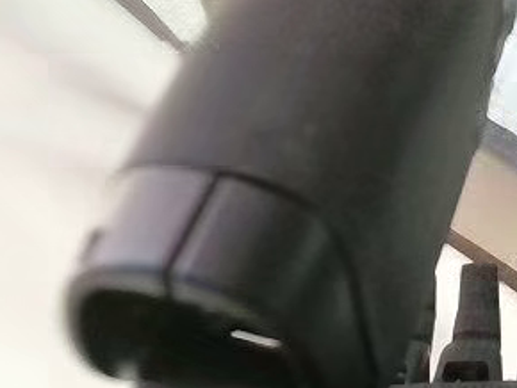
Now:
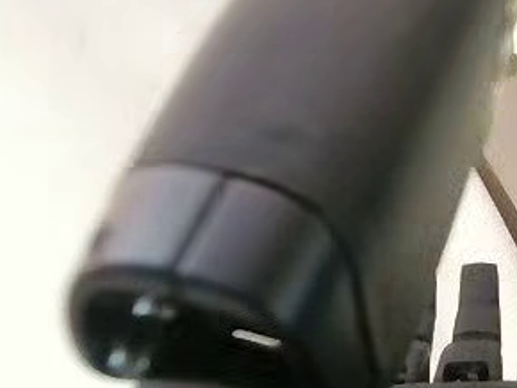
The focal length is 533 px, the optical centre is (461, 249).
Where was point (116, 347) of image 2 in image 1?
on the gripper
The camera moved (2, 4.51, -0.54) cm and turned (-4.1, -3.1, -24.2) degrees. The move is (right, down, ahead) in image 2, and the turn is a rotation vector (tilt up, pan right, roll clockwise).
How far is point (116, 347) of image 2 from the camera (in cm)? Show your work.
Same point in image 1: it moves with the camera, so can't triangulate
Depth by eye: about 5.3 cm
